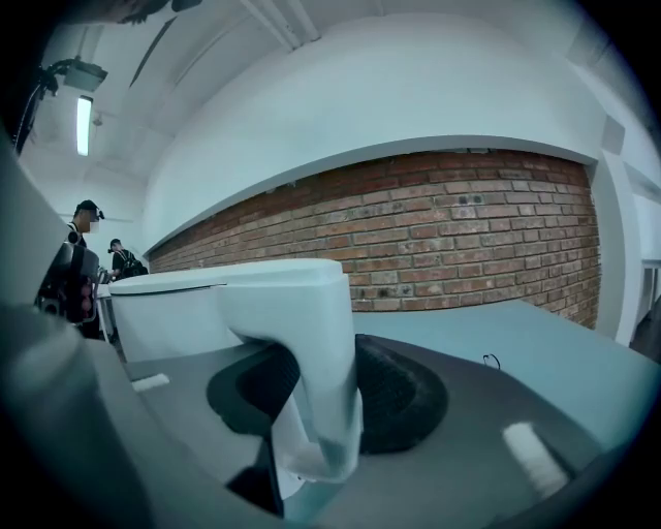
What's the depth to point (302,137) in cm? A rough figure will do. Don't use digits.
Sixty-one centimetres
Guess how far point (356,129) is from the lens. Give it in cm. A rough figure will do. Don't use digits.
Fifty-three centimetres
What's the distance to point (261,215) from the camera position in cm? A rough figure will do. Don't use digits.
Eighty-six centimetres
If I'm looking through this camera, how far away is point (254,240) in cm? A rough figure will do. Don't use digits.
Eighty-eight centimetres
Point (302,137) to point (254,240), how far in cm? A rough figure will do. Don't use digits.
Sixty-one centimetres
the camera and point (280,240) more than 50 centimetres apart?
Yes
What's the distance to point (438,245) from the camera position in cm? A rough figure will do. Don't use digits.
Fifty-four centimetres
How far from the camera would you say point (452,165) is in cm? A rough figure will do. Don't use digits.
Fifty centimetres
